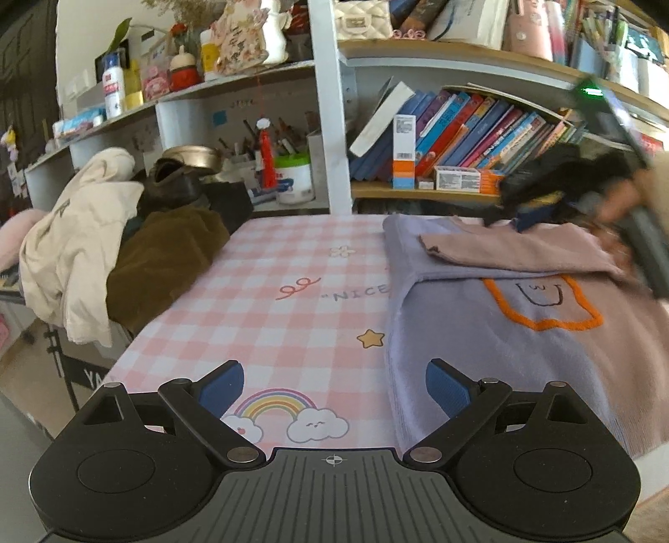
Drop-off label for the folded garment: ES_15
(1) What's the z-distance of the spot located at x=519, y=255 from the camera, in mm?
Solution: Roughly 368 millimetres
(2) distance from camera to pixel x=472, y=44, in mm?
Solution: Roughly 365 millimetres
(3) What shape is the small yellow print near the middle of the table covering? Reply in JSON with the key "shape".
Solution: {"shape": "star"}
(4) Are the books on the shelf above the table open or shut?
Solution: The books on the shelf are shut.
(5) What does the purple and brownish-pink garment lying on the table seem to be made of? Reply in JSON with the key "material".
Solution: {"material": "knitted fabric"}
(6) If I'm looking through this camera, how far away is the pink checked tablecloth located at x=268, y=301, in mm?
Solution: Roughly 346 millimetres
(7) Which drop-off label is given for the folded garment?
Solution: The drop-off label for the folded garment is ES_15.
